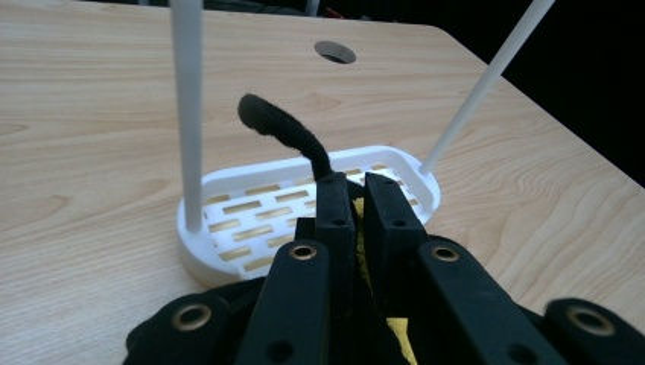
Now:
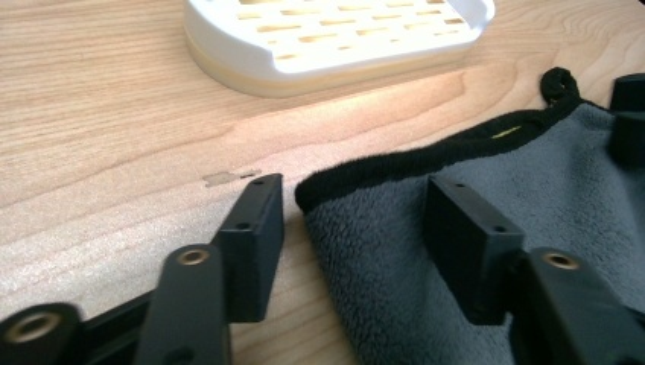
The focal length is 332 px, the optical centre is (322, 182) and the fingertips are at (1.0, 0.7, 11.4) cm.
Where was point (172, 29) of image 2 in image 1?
[170, 232]
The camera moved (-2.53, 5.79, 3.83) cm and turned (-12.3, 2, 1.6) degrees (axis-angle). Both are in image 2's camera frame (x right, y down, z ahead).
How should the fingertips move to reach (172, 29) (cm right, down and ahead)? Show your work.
Same point in image 1: (170, 232)
Lens distortion: small
With the camera's turn undone = (170, 232) rotated by (12.3, -2, -1.6) degrees = (158, 165)
Parallax in y = 165 − 29 = 136 px
Pixels from centre = 165 − 182 = -17 px
Depth = (focal length × move down − pixels from centre × move ahead) / parallax = (332 × 5.79 − (-17) × 3.83) / 136 = (1922.28 − (-65.11)) / 136 = 1987.39 / 136 = 14.6 cm
Right of the camera = (x − centre x) × depth / focal length = (172 − 322) × 14.6 / 332 = -6.6 cm
Down from the camera = (y − centre y) × depth / focal length = (29 − 182) × 14.6 / 332 = -6.7 cm
From the fingertips = (right, down, depth) − fingertips = (-6.6, -6.7, 14.6) − (1.0, 0.7, 11.4) = (-7.6, -7.4, 3.2) cm
If I closed now, would that point be between the fingertips? no
